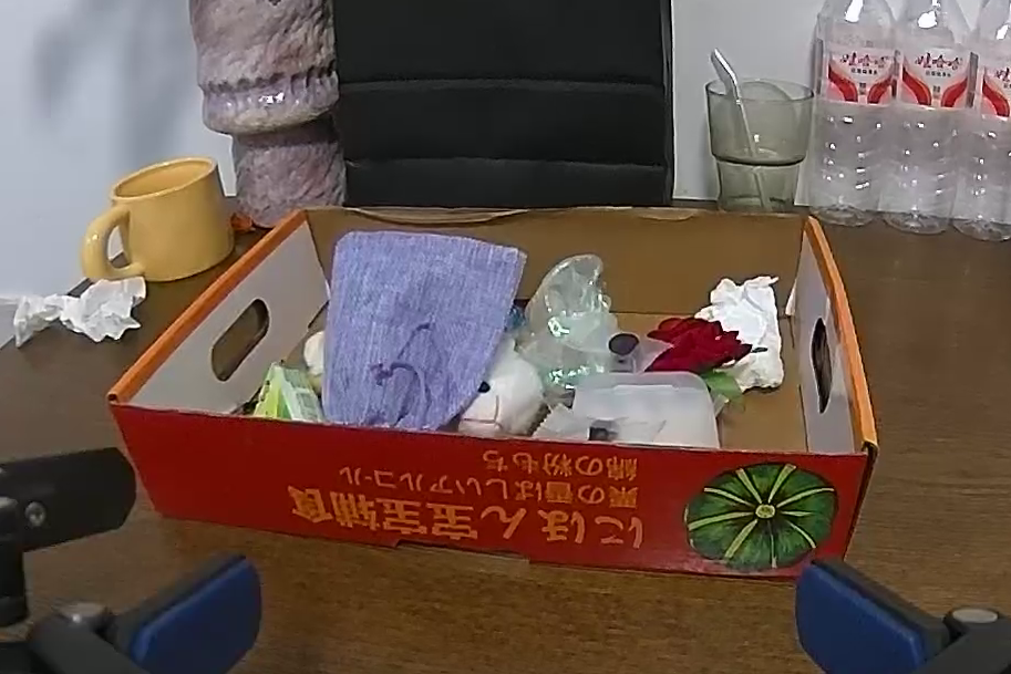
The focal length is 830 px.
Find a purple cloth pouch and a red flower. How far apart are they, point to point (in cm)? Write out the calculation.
Purple cloth pouch: pixel (421, 306), depth ≈ 38.0 cm
Red flower: pixel (704, 345), depth ≈ 39.2 cm
Difference in the image plane ≈ 13.6 cm
Depth difference = 39.2 - 38.0 = 1.2 cm
Total distance = sqrt(difference in the image plane^2 + depth difference^2) = sqrt(13.6^2 + 1.2^2) = 13.7 cm
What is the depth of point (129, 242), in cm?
61.2
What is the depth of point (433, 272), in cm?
38.2
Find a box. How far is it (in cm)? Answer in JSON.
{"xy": [772, 500], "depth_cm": 30.1}
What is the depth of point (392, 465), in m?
0.326
